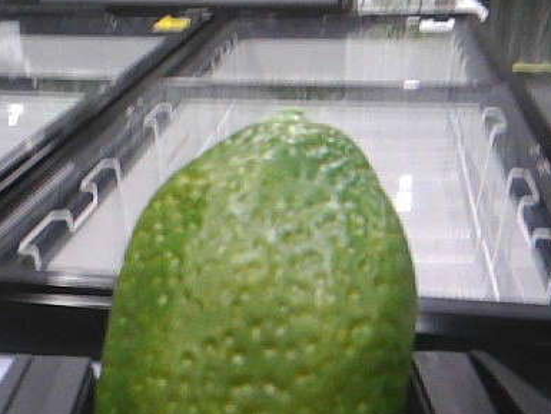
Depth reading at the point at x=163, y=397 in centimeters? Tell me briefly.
The depth of the point at x=163, y=397 is 10.2 centimeters.
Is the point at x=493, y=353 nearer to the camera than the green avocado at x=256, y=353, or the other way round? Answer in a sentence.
Checking the green avocado at x=256, y=353 against the point at x=493, y=353, the one with less depth is the green avocado at x=256, y=353.
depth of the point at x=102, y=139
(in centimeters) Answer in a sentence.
The point at x=102, y=139 appears at a camera distance of 125.0 centimeters.
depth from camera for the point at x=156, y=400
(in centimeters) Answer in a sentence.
By my estimate, the point at x=156, y=400 is 10.2 centimeters from the camera.
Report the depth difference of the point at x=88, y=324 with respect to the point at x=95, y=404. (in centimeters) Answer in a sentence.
Subtracting the depth of the point at x=95, y=404 from that of the point at x=88, y=324 gives 65.4 centimeters.
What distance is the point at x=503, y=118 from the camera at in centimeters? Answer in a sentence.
The range from the camera to the point at x=503, y=118 is 133.1 centimeters.
